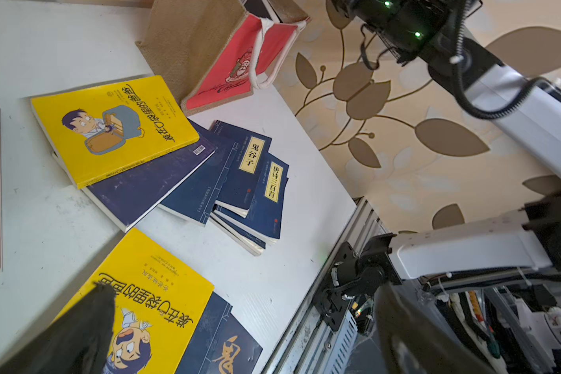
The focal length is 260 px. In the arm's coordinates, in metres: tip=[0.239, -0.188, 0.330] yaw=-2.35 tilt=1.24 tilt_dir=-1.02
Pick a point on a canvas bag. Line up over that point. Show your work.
Canvas bag: pixel (205, 38)
Spot straight below the gripper: (87, 356)
Error right in the picture ≈ 0.018 m
Error up in the picture ≈ 0.421 m
Picture right, in the arm's axes = (cos(yaw), sin(yaw)) = (cos(-2.35), sin(-2.35)) = (-0.703, -0.711)
Picture up, in the arm's axes = (-sin(yaw), cos(yaw)) = (0.711, -0.703)
Move = error right × picture right + error up × picture up = 0.018 × (-0.703, -0.711) + 0.421 × (0.711, -0.703) = (0.287, -0.309) m
Target = tip + move = (0.239, -0.188) + (0.287, -0.309) = (0.526, -0.497) m
Length of the move = √(0.287² + (-0.309)²) = 0.422 m
Lined up to begin with (within 0.02 m)? 0.422 ≥ 0.02, so no
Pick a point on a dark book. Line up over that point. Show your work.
Dark book: pixel (189, 202)
Spot straight below the gripper: (87, 356)
Error right in the picture ≈ 0.080 m
Error up in the picture ≈ 0.190 m
Picture right, in the arm's axes = (cos(yaw), sin(yaw)) = (cos(-2.35), sin(-2.35)) = (-0.703, -0.711)
Picture up, in the arm's axes = (-sin(yaw), cos(yaw)) = (0.711, -0.703)
Move = error right × picture right + error up × picture up = 0.080 × (-0.703, -0.711) + 0.190 × (0.711, -0.703) = (0.079, -0.190) m
Target = tip + move = (0.239, -0.188) + (0.079, -0.190) = (0.318, -0.378) m
Length of the move = √(0.079² + (-0.190)²) = 0.206 m
Lined up to begin with (within 0.02 m)? 0.206 ≥ 0.02, so no
